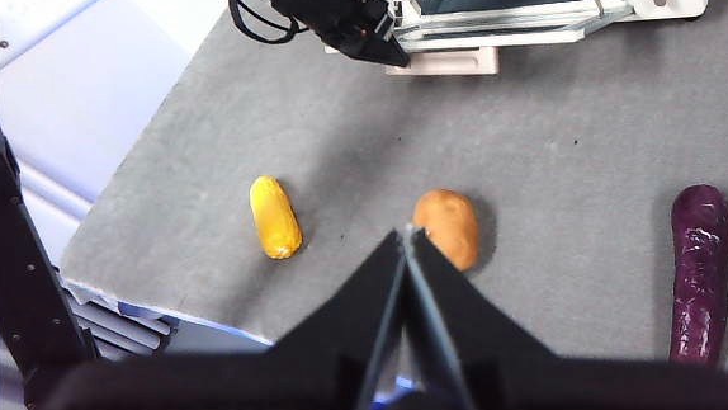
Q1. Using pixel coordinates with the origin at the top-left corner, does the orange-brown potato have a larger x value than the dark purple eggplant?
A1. no

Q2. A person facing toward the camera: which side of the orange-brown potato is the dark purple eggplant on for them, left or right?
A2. left

